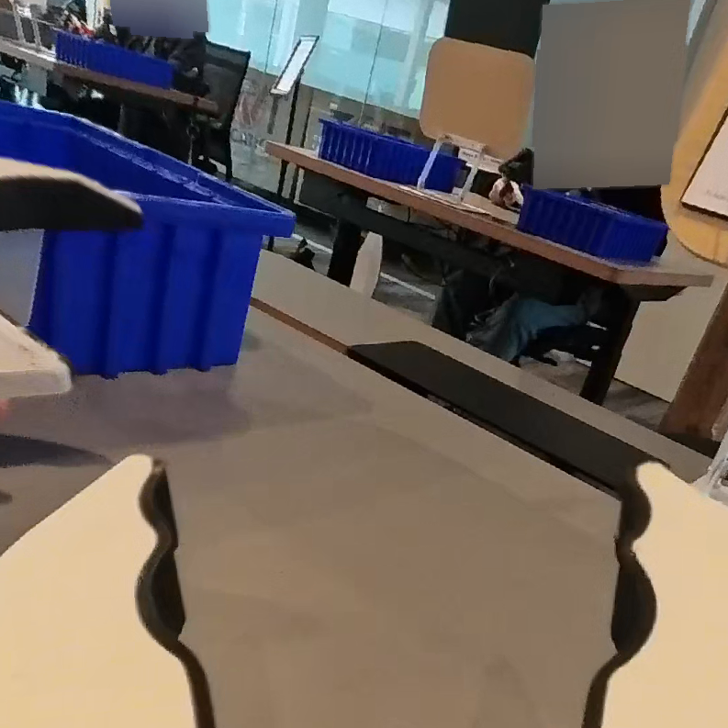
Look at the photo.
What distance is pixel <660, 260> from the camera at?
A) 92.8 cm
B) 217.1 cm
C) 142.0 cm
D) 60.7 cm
B

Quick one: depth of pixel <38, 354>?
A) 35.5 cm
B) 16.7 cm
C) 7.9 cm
B

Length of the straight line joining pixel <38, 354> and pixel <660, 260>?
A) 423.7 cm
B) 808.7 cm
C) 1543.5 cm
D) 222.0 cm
D

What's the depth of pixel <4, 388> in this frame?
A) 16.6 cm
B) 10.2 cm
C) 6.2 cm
A

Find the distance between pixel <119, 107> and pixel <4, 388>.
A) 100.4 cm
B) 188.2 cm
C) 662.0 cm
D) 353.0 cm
D

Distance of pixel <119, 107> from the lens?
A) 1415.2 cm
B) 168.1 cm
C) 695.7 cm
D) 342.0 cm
D

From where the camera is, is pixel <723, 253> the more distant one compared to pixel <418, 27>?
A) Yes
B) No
B

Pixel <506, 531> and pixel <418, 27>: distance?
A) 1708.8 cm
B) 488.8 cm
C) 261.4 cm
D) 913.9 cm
B

